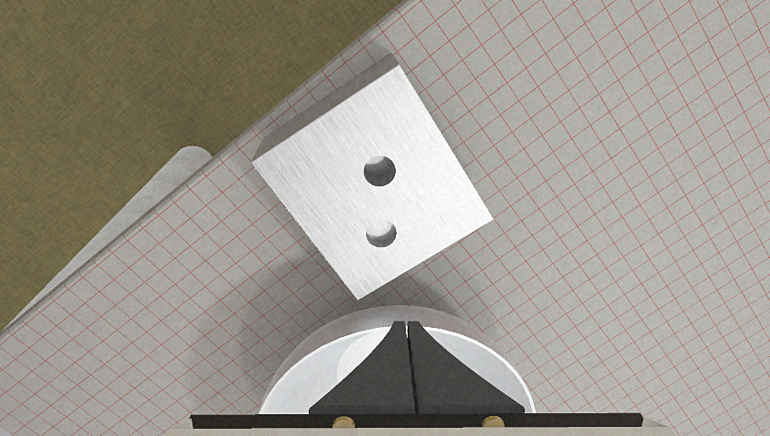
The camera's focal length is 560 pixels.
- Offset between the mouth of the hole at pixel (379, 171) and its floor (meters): 0.02
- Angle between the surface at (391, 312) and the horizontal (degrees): 77
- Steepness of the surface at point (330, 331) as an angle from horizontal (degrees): 83
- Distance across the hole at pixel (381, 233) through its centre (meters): 0.02
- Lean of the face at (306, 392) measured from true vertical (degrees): 50
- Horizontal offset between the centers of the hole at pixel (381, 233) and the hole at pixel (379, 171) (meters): 0.04
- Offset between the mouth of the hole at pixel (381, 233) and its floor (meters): 0.01
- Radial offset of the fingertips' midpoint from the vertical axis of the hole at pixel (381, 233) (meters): 0.03
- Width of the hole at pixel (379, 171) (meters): 0.02
